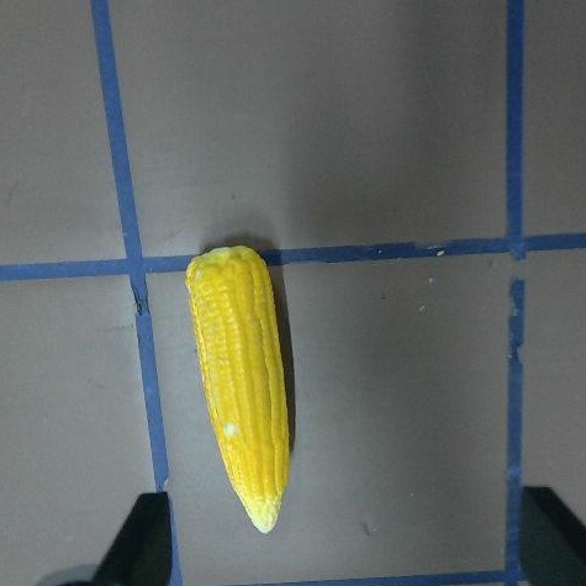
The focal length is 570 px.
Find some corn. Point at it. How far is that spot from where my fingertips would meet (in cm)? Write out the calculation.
Where the fingertips would meet: pixel (340, 503), depth ≈ 16.0 cm
Corn: pixel (239, 384), depth ≈ 33.5 cm
Forward = object depth − fingertip depth = 33.5 − 16.0 = 17.5 cm
Right of the fingertips ≈ -4.5 cm
Down from the fingertips ≈ -0.7 cm
Distance = √(forward² + right² + down²) = √(17.5² + (-4.5)² + (-0.7)²) = 18.1 cm
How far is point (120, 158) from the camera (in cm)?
34.9
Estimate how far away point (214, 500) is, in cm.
40.3
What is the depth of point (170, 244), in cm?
36.2
